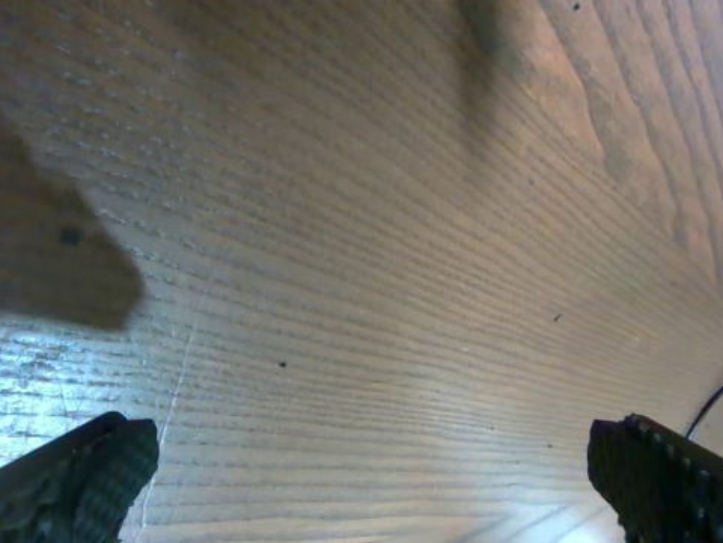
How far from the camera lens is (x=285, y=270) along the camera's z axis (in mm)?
126

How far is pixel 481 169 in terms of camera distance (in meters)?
0.15

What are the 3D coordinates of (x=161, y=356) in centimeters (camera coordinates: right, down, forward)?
(-4.8, 2.0, 11.8)

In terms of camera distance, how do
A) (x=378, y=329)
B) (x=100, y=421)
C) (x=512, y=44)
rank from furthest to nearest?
1. (x=378, y=329)
2. (x=512, y=44)
3. (x=100, y=421)

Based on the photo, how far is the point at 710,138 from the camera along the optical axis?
21.4 cm

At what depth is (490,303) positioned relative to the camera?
181mm

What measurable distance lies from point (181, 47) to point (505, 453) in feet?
0.76

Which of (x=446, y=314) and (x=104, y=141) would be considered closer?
(x=104, y=141)

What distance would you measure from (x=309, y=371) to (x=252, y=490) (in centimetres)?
4.6

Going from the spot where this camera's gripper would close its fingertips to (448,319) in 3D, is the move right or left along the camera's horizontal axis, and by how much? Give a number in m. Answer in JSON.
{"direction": "right", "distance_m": 0.029}

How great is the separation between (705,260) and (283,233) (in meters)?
0.27

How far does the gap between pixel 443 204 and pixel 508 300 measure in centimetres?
6.0

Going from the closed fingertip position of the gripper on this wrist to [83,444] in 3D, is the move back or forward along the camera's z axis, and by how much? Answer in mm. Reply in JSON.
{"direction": "back", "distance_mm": 18}

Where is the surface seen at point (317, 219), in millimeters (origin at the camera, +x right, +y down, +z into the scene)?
(-11, -13, 124)

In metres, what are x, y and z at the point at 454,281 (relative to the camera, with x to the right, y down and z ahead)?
(0.031, 0.003, 0.164)

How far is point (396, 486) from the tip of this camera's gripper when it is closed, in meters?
0.12

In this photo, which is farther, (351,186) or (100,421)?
(351,186)

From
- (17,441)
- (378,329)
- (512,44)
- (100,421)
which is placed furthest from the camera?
(378,329)

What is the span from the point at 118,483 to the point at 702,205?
0.903 feet

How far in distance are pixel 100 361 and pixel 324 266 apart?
5.7 cm

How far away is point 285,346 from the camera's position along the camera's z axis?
0.451 feet

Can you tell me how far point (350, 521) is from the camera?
196mm

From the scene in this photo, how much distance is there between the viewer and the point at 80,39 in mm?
83

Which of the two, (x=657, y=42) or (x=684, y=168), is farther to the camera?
(x=684, y=168)

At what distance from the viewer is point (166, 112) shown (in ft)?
0.31

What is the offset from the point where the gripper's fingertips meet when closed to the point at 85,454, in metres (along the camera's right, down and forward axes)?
(-0.045, -0.005, -0.019)

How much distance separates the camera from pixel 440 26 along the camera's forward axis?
0.12 metres
